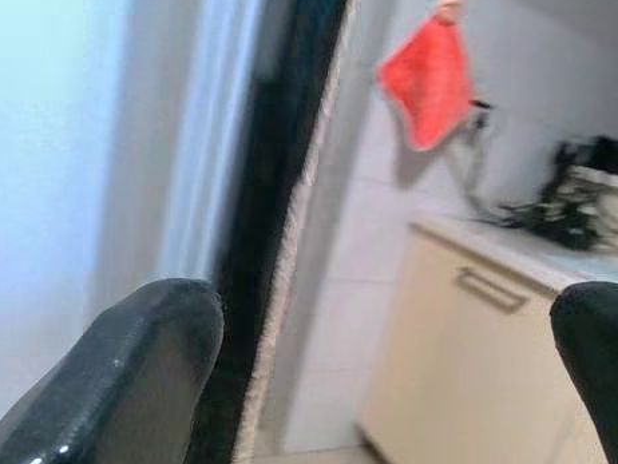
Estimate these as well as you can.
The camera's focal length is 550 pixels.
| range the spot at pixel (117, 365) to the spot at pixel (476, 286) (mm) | 939 |
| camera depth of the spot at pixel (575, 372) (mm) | 93 |
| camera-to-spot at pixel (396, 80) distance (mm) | 969 |
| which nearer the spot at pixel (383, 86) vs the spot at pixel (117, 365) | spot at pixel (117, 365) |
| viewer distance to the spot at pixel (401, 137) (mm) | 1011 |
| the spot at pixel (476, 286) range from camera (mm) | 947 |
